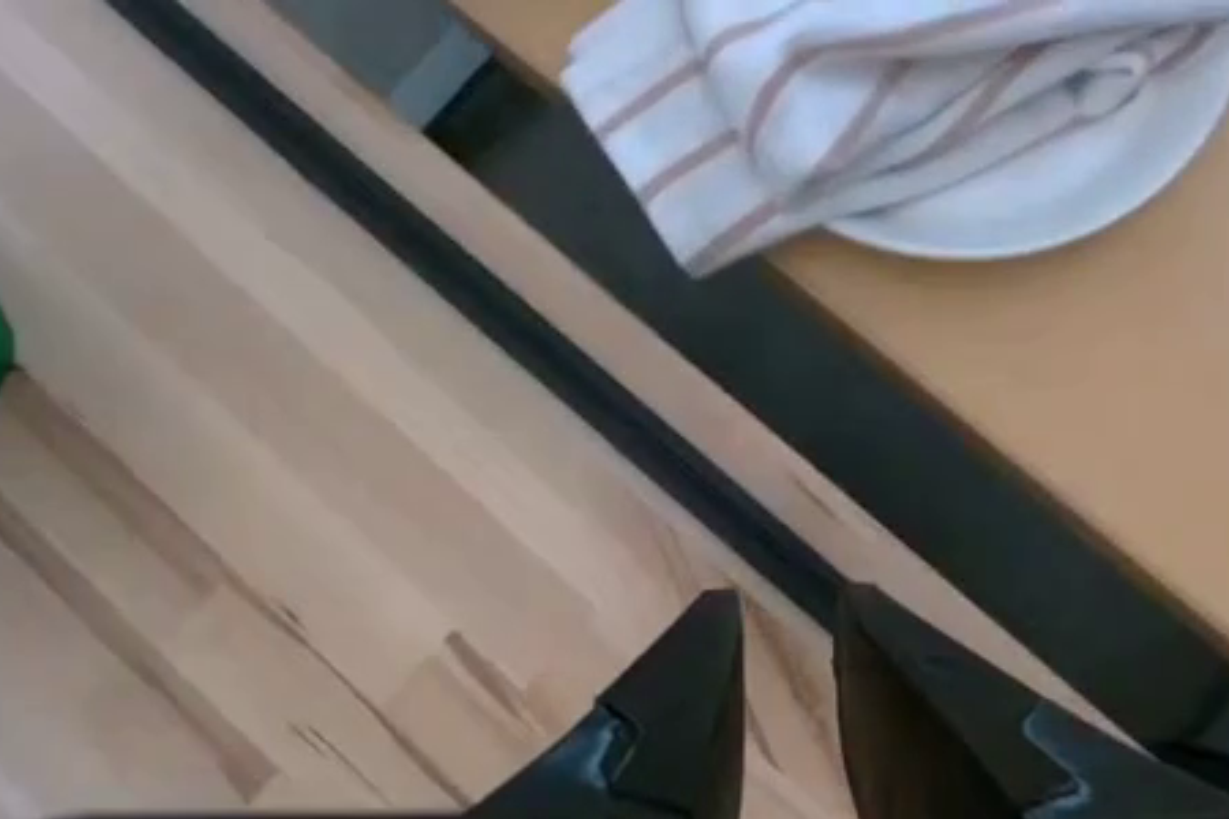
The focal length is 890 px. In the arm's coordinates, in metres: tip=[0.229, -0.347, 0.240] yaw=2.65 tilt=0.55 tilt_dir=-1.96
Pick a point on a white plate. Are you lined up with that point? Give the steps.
White plate: at (1080, 181)
Going straight down, the gripper lands at: (762, 654)
Offset right in the image: about 0.128 m
Offset up in the image: about 0.184 m
Image right, in the arm's axes = (cos(yaw), sin(yaw)) = (cos(2.65), sin(2.65)) = (-0.882, 0.472)
Image up, in the arm's axes = (-sin(yaw), cos(yaw)) = (-0.472, -0.882)
Move = offset right * image right + offset up * image up = 0.128 * (-0.882, 0.472) + 0.184 * (-0.472, -0.882) = (-0.200, -0.102) m
Target = tip + move = (0.229, -0.347) + (-0.200, -0.102) = (0.029, -0.449) m
Distance to move = sqrt((-0.200)^2 + (-0.102)^2) = 0.225 m
Lined up (within 0.02 m)? 0.225 >= 0.02, so no
